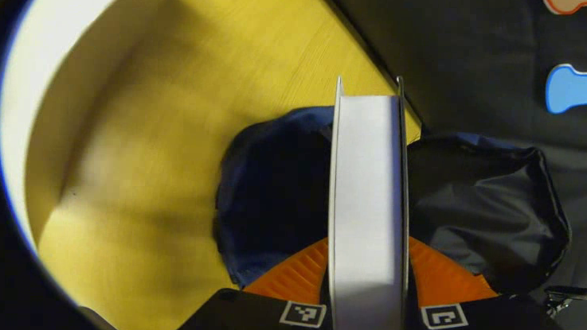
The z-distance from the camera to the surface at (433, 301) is 0.07 metres.
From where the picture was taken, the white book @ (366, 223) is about 0.11 metres away.
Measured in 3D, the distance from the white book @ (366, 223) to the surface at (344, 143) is 0.04 metres.
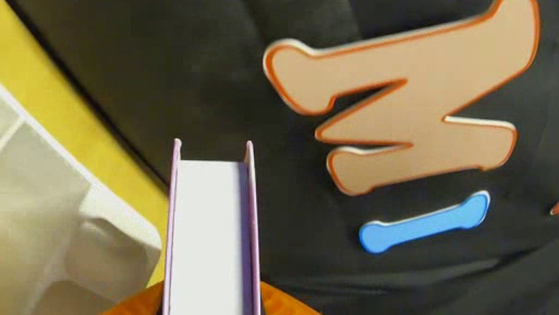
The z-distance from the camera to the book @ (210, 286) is 0.12 metres.
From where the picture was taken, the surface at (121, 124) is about 0.50 metres away.
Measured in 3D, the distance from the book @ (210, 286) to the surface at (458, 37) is 0.34 metres.
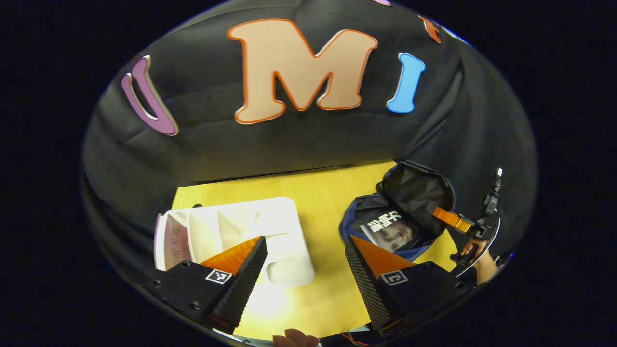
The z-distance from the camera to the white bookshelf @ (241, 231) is 0.42 metres.
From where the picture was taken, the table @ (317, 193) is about 0.60 metres away.
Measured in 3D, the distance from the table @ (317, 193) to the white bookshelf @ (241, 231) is 0.33 metres.
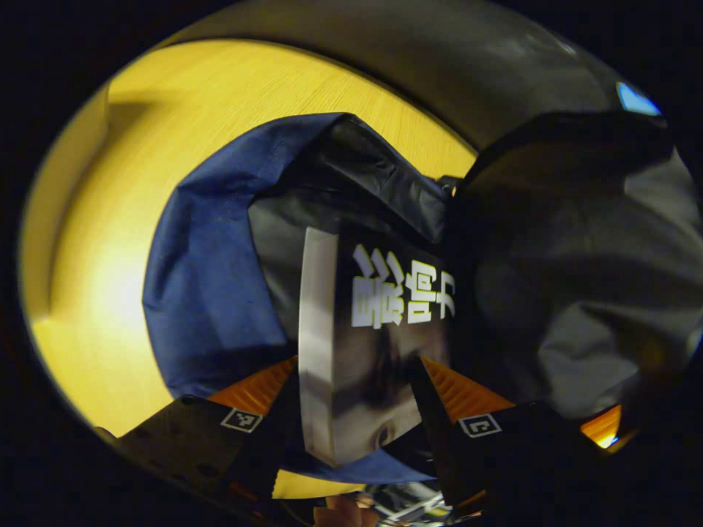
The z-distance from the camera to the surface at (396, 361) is 0.11 metres.
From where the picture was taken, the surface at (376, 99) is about 0.26 metres away.
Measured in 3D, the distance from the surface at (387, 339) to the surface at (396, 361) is 0.02 metres.
